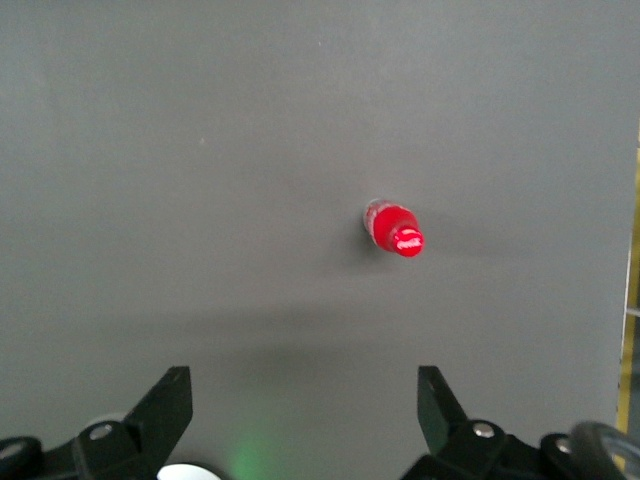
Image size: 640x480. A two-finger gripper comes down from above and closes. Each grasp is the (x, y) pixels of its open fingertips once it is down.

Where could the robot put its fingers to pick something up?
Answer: [[394, 272], [403, 196]]

